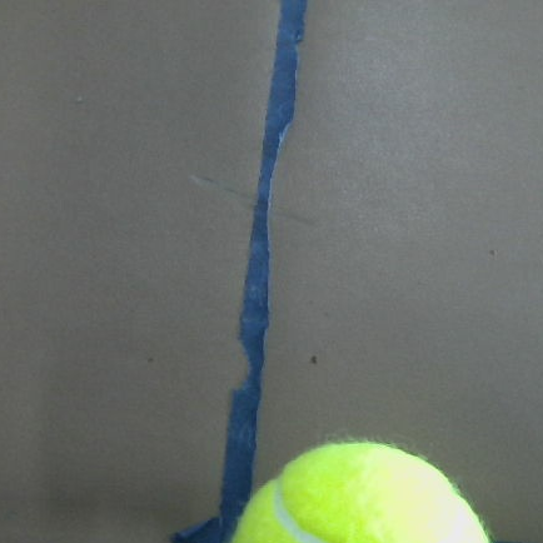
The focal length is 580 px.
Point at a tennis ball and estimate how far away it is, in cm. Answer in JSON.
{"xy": [359, 522], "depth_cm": 13.1}
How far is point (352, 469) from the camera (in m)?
0.142
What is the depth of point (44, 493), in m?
0.190
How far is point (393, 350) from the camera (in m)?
0.201
